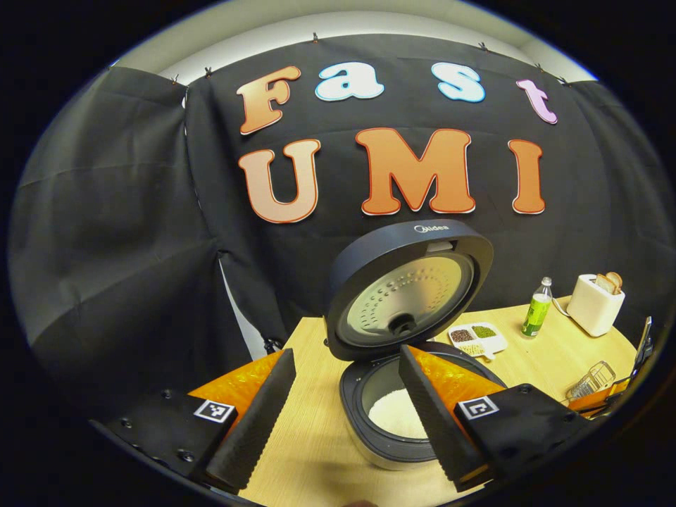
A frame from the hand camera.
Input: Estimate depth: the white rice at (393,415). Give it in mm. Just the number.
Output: 272
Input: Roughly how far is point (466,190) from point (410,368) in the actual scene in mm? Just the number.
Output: 642
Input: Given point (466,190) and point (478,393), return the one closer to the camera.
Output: point (478,393)
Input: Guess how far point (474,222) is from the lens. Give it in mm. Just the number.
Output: 598
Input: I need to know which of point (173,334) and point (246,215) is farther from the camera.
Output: point (246,215)
